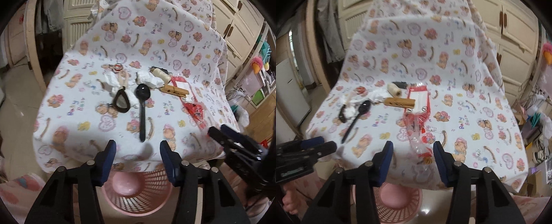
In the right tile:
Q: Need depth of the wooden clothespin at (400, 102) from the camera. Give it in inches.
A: 8.5 inches
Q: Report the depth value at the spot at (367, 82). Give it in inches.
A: 12.3 inches
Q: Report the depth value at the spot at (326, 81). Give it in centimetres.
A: 42.5 centimetres
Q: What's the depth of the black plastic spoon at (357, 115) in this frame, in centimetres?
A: 20.6 centimetres
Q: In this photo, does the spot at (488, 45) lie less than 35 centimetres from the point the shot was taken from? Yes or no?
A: Yes
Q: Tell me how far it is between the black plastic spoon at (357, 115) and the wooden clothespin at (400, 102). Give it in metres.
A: 0.099 metres
